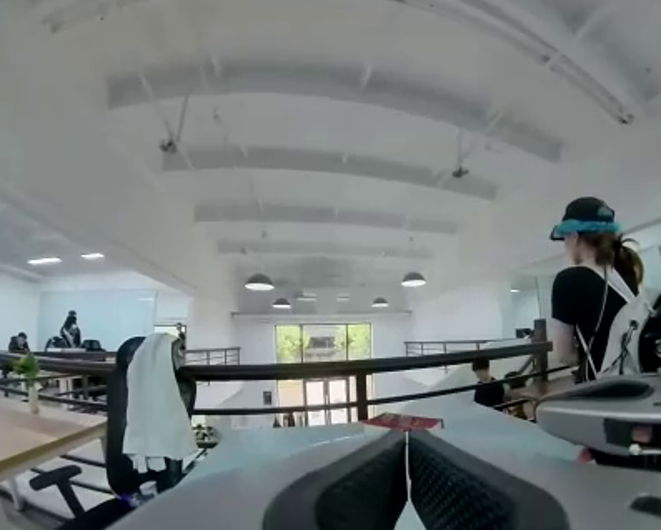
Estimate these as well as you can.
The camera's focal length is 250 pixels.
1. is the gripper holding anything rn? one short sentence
No, the gripper doesn't appear to be holding anything.
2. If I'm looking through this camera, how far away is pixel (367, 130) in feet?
The depth is 10.9 ft.
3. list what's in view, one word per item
people, chair, towel, railing, lamps, windows, plant, table, gripper
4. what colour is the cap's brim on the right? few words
bright blue / teal
